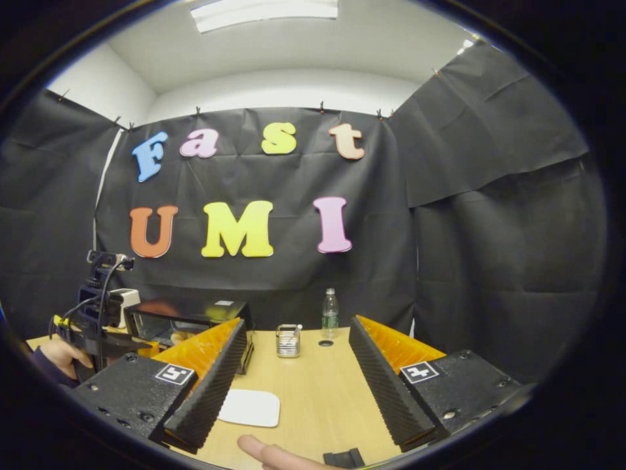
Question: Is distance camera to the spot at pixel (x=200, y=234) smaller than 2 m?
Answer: yes

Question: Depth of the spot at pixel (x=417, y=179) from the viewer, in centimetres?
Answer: 100.6 cm

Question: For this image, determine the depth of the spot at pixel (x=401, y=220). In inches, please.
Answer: 41.9 in

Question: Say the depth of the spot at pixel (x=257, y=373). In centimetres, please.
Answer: 45.3 cm

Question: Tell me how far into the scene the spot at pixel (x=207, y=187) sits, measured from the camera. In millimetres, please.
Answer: 1001 mm

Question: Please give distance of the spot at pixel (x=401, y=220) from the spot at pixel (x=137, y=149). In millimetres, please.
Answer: 1803 mm

